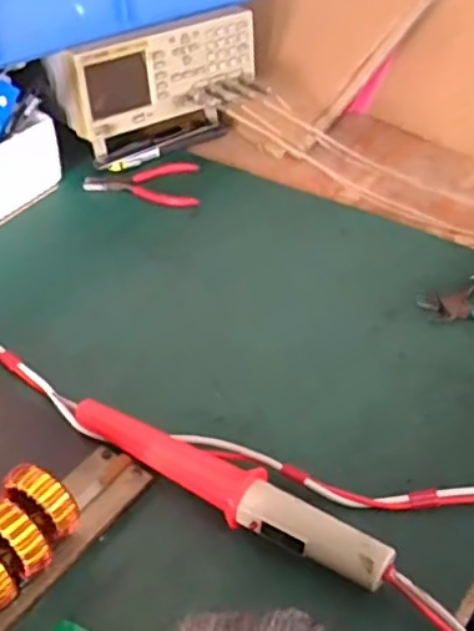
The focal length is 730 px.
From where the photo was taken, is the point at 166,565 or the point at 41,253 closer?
the point at 166,565

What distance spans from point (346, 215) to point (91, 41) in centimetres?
30.5

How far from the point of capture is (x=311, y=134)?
819 millimetres

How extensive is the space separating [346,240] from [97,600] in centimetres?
42.2

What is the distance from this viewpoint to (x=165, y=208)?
76.8 centimetres

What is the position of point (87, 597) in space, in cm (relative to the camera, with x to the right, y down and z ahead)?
(-9.4, 17.7, 43.4)

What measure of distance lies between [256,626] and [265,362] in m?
0.293

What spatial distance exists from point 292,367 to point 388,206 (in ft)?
0.857

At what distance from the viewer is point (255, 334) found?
2.093 feet

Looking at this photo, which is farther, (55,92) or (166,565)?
(55,92)

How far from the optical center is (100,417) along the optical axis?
20.55 inches

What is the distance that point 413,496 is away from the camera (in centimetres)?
49.2

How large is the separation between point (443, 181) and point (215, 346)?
13.33 inches

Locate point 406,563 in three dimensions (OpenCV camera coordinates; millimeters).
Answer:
(110, 161, 463)

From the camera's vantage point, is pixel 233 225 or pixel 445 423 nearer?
pixel 445 423

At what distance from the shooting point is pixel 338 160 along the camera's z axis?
0.815 m

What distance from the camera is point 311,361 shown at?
1.963ft

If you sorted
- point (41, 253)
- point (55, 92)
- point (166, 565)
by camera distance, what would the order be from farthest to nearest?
point (55, 92)
point (41, 253)
point (166, 565)

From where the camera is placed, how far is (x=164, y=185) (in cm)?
81.1

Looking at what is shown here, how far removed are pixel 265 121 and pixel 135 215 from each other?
17.0cm

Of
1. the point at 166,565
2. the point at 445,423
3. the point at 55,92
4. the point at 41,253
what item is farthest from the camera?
the point at 55,92

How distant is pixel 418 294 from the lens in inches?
25.79

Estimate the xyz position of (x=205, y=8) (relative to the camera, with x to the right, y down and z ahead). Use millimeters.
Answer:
(-36, -314, 827)
